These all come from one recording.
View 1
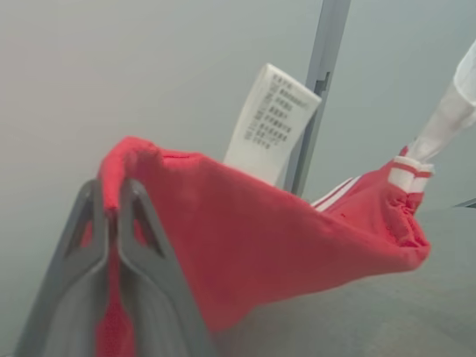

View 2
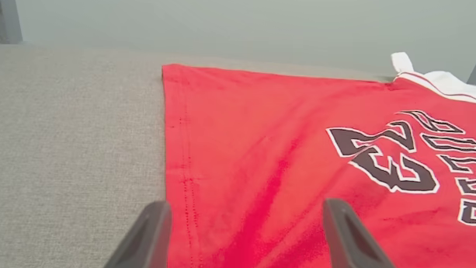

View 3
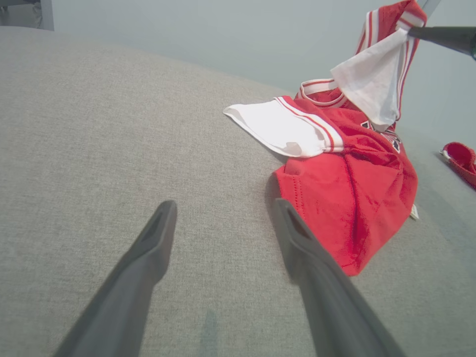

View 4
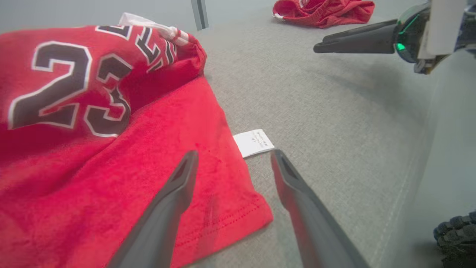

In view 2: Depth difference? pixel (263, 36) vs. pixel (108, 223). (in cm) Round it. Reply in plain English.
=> The range offset of pixel (263, 36) beyond pixel (108, 223) is 56 centimetres.
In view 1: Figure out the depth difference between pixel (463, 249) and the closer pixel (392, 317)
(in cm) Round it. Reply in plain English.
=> The depth of pixel (463, 249) exceeds that of pixel (392, 317) by 13 centimetres.
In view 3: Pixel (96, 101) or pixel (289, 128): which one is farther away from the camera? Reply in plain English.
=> Comparing pixel (96, 101) with pixel (289, 128), the object at greater depth is pixel (289, 128).
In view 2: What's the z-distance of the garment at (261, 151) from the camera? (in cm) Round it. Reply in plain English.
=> The range from the camera to the garment at (261, 151) is 29 centimetres.
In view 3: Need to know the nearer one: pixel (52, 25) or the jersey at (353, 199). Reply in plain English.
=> When pixel (52, 25) and the jersey at (353, 199) are compared by distance to the camera, the closer is the jersey at (353, 199).
